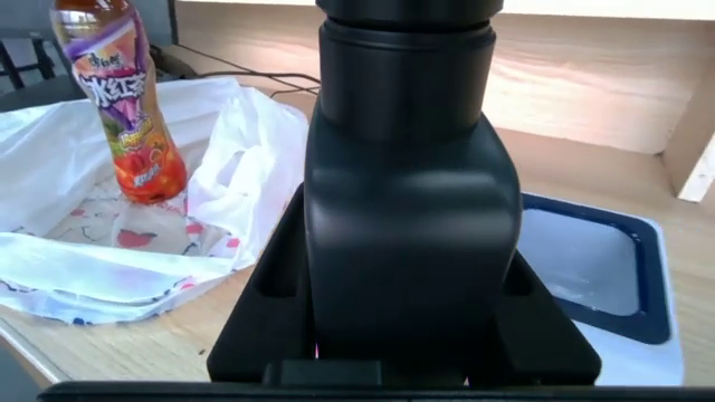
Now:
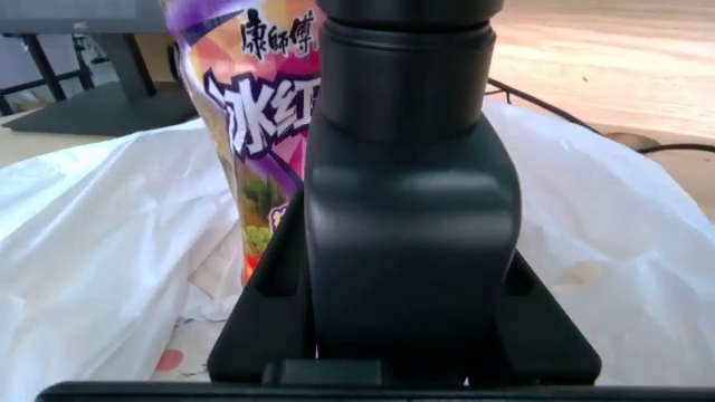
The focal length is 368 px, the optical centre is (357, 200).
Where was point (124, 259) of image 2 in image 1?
[57, 170]
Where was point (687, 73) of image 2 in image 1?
hidden
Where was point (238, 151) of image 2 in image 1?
[98, 106]
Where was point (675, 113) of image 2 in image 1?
hidden
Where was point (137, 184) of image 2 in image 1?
[64, 129]
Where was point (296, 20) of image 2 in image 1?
[112, 56]
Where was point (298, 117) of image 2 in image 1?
[122, 92]
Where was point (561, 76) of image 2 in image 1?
hidden
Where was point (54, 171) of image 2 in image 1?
[17, 119]
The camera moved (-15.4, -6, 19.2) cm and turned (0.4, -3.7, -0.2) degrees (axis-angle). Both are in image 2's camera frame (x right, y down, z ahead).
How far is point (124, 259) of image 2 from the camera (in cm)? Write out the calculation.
Match in image 1: (57, 170)
Lens distortion: small
Without the rotation = (57, 170) rotated by (-0.4, 3.7, 0.2) degrees = (95, 173)
Disparity in y = 173 - 259 = -86 px
Pixels from centre = 173 - 200 = -27 px
Depth = (focal length · move down - pixels from centre · move ahead) / disparity = (368 · (-6) - (-27) · 19.2) / (-86) = (-2208 - (-518.4)) / (-86) = -1689.6 / (-86) = 19.6 cm
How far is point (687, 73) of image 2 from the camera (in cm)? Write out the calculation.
Match in image 1: hidden, so can't triangulate
Depth ≈ 33.2 cm
